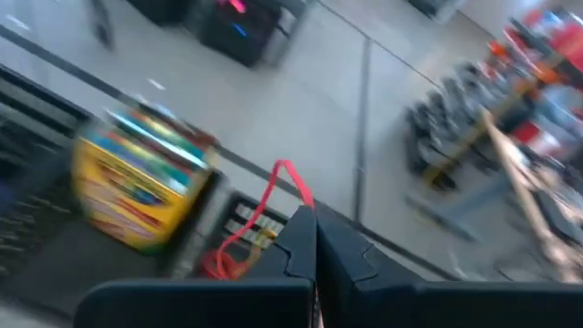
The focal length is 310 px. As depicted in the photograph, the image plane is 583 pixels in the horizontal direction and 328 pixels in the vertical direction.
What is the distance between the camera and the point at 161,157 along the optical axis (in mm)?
208

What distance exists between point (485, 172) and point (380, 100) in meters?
1.22

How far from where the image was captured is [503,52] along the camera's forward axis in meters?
2.50

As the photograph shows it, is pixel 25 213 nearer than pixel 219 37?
Yes

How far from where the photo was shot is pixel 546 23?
217.4 centimetres

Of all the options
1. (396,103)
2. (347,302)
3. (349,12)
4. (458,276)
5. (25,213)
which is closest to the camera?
(347,302)

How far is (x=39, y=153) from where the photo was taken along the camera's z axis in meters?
0.26

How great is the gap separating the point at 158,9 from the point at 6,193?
2256 millimetres

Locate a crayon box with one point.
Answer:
(143, 191)

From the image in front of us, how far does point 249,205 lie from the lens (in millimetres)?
287

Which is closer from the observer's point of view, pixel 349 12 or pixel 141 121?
pixel 141 121

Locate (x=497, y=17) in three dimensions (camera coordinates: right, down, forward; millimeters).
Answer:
(2991, -2130, 4420)

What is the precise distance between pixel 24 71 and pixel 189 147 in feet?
5.80

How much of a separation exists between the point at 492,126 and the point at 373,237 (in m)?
1.03

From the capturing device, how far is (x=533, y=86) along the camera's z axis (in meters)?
1.98

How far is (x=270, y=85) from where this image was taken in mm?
2406

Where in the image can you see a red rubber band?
[301, 184]

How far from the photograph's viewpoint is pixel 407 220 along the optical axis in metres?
2.17

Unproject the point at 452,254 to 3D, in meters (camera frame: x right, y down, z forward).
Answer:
(1.152, 0.645, 2.178)
